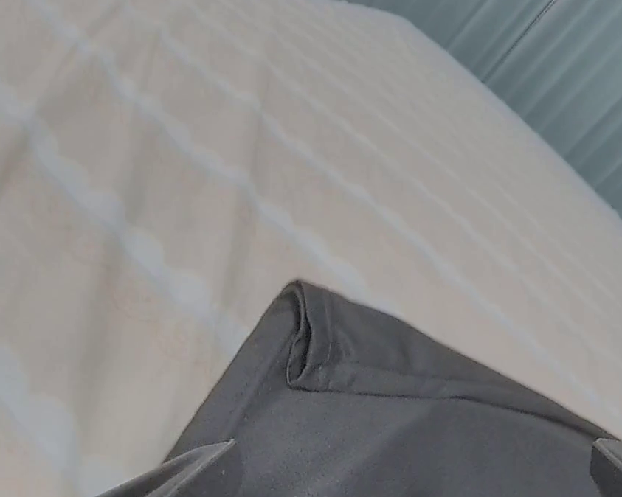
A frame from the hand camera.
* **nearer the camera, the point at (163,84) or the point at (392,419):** the point at (392,419)
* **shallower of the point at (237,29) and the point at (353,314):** the point at (353,314)
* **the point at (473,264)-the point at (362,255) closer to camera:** the point at (362,255)
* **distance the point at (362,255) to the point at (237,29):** 299 mm
